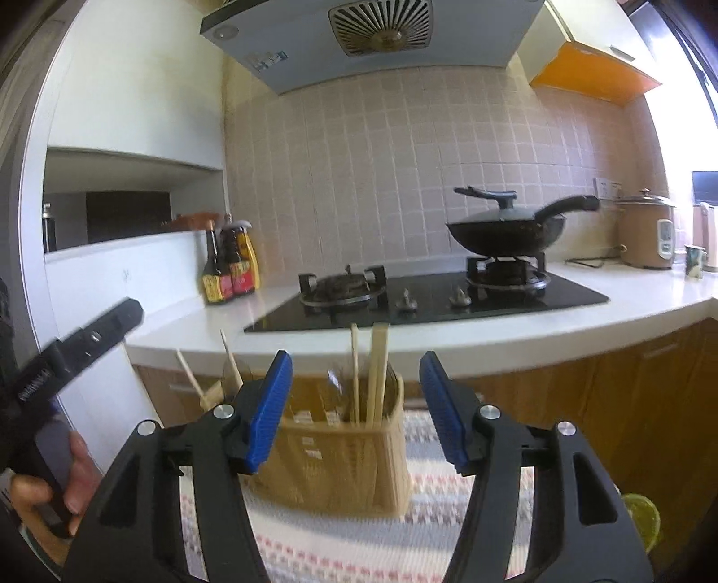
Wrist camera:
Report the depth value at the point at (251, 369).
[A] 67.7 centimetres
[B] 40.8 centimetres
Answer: [B] 40.8 centimetres
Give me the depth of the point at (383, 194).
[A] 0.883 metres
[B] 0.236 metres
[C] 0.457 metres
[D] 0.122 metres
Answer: [A] 0.883 metres
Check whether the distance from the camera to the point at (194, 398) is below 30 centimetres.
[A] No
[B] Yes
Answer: [A] No
